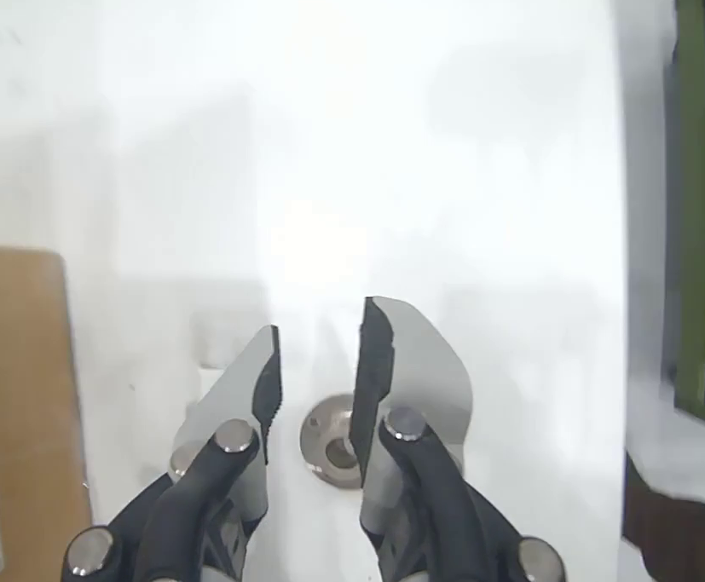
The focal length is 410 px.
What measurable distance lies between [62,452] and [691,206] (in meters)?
0.87

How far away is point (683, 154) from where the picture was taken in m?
0.68

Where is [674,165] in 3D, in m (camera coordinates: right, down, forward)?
(0.587, -0.229, 0.776)

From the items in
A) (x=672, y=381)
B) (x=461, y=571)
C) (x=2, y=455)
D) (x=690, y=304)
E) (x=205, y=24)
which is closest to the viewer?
(x=461, y=571)

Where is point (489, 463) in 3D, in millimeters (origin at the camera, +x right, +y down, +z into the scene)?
(74, 95, 218)

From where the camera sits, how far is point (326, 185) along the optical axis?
231 millimetres

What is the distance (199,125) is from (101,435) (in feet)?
0.69

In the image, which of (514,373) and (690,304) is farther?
(690,304)

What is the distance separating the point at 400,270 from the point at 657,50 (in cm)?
87.4

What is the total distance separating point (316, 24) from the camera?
0.23 meters

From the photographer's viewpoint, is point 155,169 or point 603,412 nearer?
point 603,412

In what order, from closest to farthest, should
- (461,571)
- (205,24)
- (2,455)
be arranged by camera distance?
(461,571)
(2,455)
(205,24)

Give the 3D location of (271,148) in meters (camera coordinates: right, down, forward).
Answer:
(-0.047, -0.079, 0.236)

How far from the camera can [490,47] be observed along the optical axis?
21.8cm

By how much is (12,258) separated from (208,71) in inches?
6.14

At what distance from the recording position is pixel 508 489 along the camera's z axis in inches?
8.51

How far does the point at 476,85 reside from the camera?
0.719 feet

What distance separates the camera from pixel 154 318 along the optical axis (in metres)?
0.25

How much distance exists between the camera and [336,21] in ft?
0.75

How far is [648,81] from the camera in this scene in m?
0.78

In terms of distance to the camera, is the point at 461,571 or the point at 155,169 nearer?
the point at 461,571

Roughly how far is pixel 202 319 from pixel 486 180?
0.584 feet

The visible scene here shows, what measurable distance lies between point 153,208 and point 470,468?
24.0 cm
